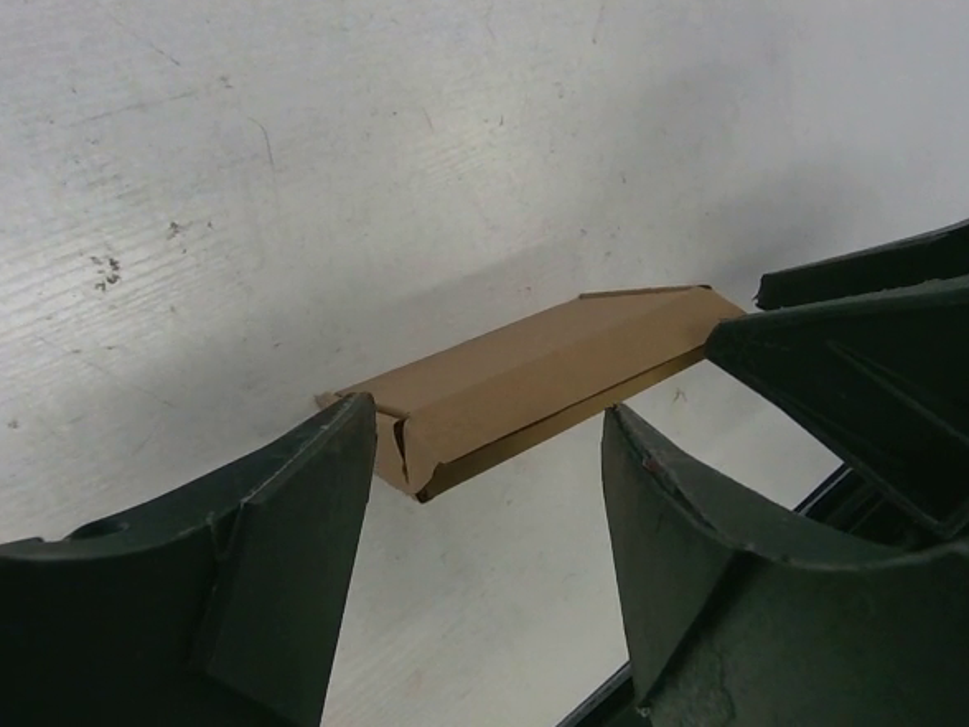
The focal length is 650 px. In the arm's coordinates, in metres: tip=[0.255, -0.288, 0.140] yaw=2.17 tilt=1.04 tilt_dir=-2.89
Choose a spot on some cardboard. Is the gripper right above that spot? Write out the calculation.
Cardboard: at (468, 406)
Spot straight below the gripper: (412, 404)
Offset right in the image ≈ 0.015 m
Offset up in the image ≈ -0.001 m
Image right, in the arm's axes = (cos(yaw), sin(yaw)) = (cos(2.17), sin(2.17)) = (-0.564, 0.826)
Image up, in the arm's axes = (-sin(yaw), cos(yaw)) = (-0.826, -0.564)
Move = offset right * image right + offset up * image up = 0.015 * (-0.564, 0.826) + (-0.001) * (-0.826, -0.564) = (-0.008, 0.013) m
Target = tip + move = (0.255, -0.288) + (-0.008, 0.013) = (0.247, -0.275) m
Length of the move = sqrt((-0.008)^2 + 0.013^2) = 0.015 m
Lined up (within 0.02 m)? 0.015 < 0.02, so yes
